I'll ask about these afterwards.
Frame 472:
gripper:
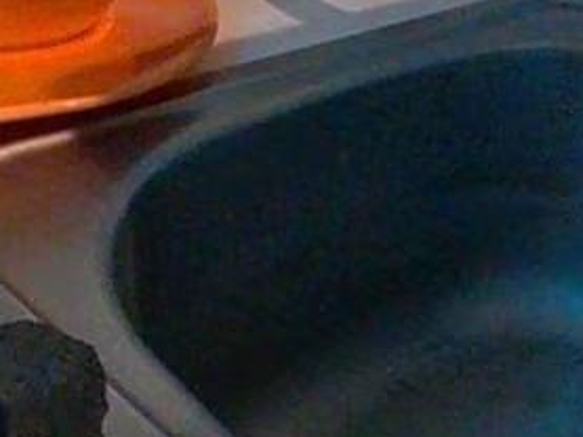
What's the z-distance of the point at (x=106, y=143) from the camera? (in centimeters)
29.4 cm
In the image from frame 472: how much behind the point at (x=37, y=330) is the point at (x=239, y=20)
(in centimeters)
32.5 cm
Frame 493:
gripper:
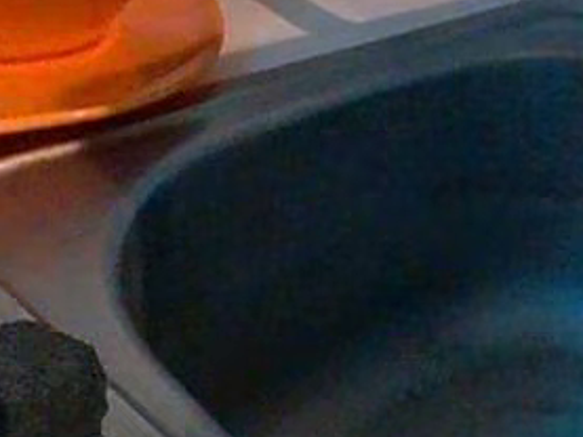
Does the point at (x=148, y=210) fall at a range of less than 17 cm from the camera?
no
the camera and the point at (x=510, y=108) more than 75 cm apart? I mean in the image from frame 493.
no
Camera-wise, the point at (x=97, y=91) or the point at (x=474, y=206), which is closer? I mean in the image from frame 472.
the point at (x=97, y=91)
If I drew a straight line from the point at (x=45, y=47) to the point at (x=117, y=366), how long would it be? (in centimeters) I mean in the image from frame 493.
18.3 cm
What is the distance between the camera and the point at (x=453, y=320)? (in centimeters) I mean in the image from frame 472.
45.0 cm
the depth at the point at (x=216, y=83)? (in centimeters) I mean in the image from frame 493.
35.4 cm
